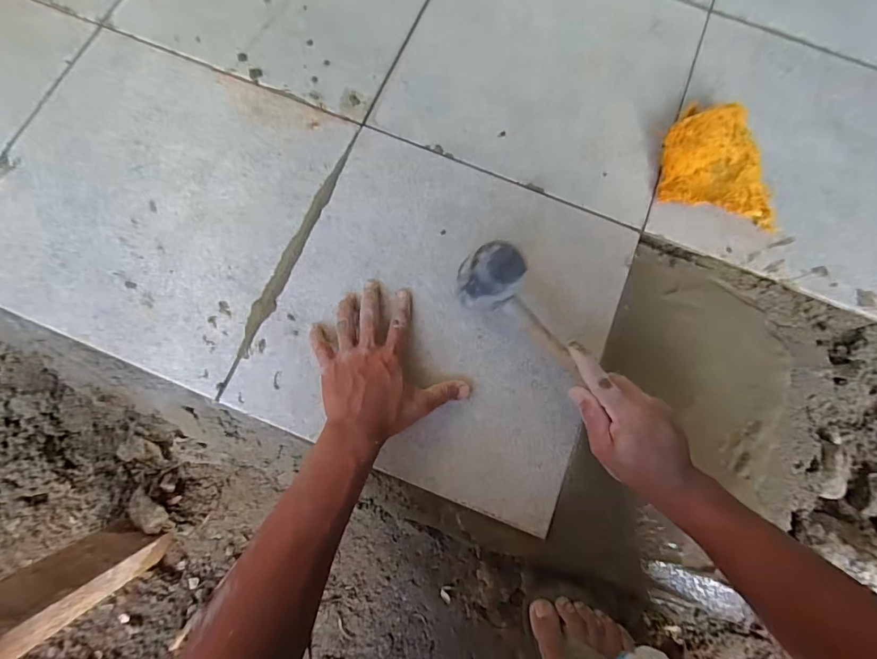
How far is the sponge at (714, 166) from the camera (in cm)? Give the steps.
Edge pixels: (736, 102), (736, 215)
True size: about 14.6 cm
Apparent size = 215 - 102 = 113 px
Focal length: about 410 px
Distance from the camera = focal length * true size / apparent size = 410 * 14.6 / 113 = 53.0 cm
